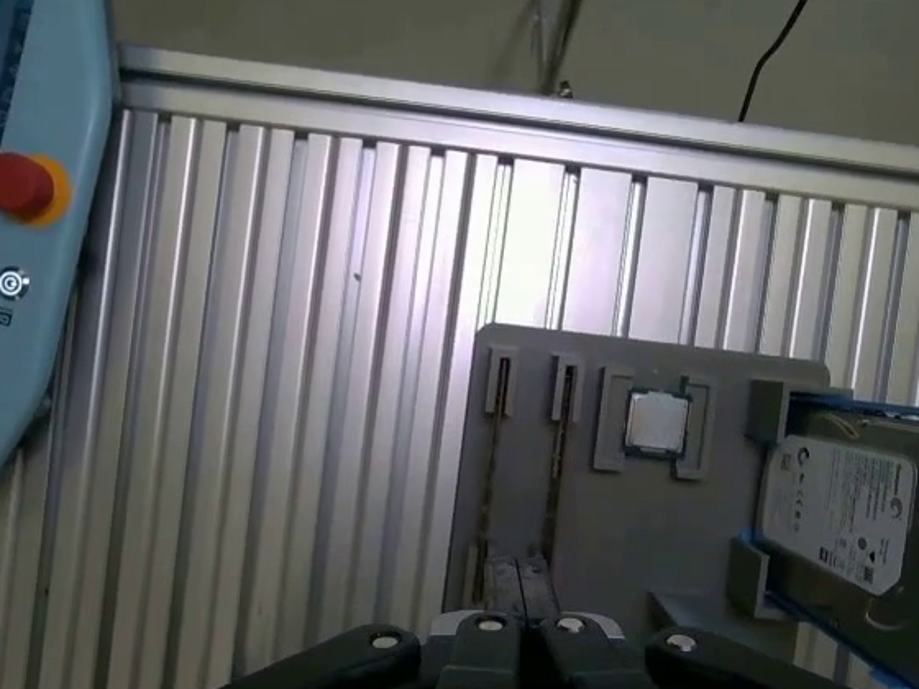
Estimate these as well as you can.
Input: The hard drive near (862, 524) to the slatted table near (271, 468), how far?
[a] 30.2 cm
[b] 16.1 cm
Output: [a] 30.2 cm
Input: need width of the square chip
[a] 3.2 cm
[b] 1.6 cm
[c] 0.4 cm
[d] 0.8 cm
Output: [a] 3.2 cm
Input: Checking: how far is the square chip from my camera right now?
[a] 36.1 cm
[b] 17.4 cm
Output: [a] 36.1 cm
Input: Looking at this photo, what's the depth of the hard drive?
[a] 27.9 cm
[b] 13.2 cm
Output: [a] 27.9 cm
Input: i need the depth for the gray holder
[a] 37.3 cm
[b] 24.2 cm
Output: [a] 37.3 cm
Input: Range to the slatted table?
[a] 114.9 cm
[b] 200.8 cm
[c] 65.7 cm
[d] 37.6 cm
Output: [d] 37.6 cm
